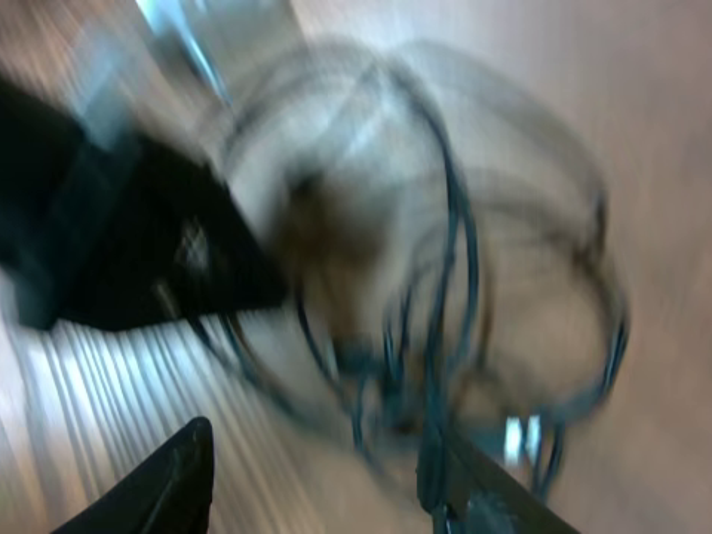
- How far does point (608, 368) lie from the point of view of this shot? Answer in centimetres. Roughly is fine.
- Approximately 20 centimetres.
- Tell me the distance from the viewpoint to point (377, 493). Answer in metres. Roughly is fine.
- The camera is 0.21 metres from point (377, 493).
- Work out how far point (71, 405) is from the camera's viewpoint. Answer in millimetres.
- Point (71, 405) sits about 258 millimetres away.
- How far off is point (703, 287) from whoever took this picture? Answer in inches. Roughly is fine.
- Point (703, 287) sits about 8 inches away.
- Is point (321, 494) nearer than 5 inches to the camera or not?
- no
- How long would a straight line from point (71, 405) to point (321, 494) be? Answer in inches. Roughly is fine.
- About 6 inches, straight-line.
